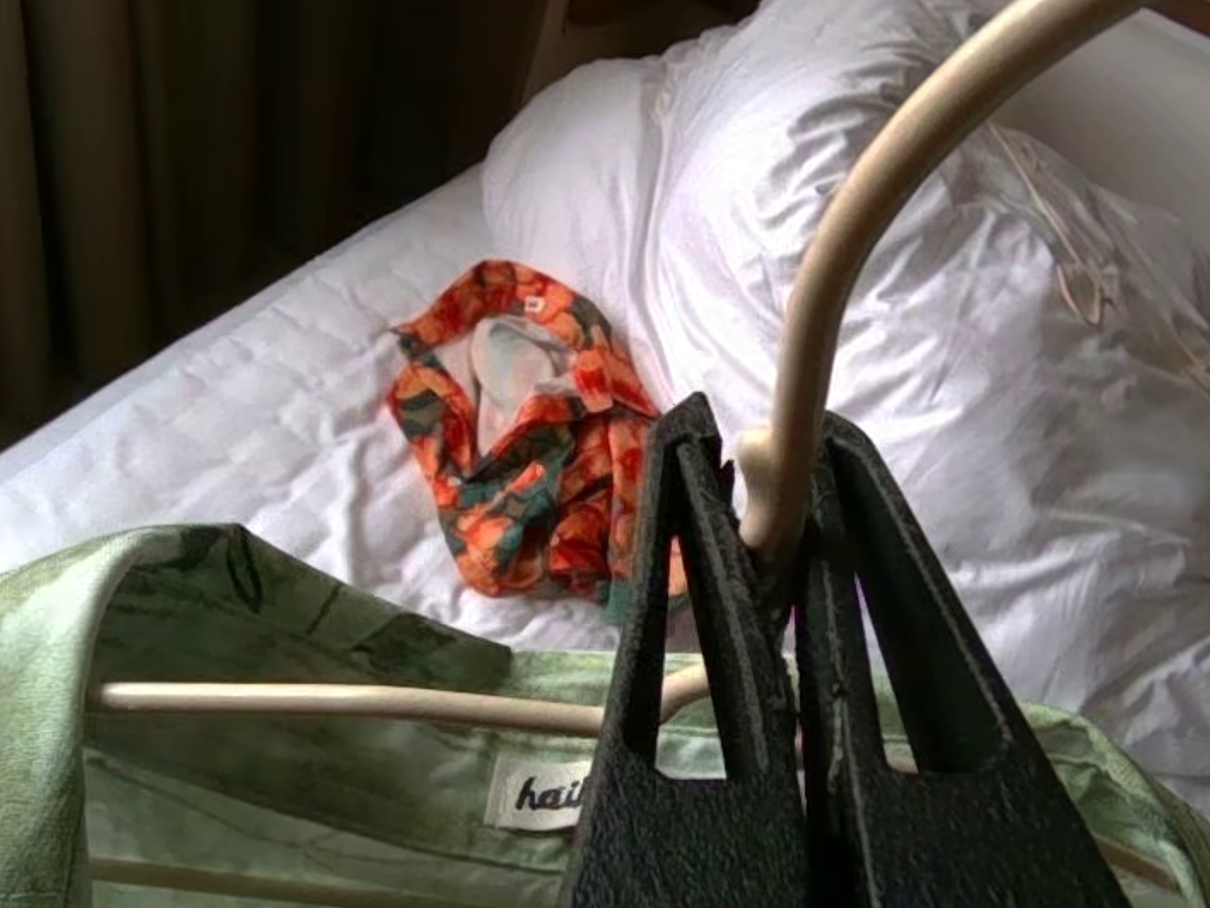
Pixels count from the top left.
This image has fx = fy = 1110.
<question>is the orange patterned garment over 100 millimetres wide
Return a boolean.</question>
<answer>True</answer>
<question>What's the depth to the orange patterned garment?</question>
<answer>About 980 millimetres</answer>
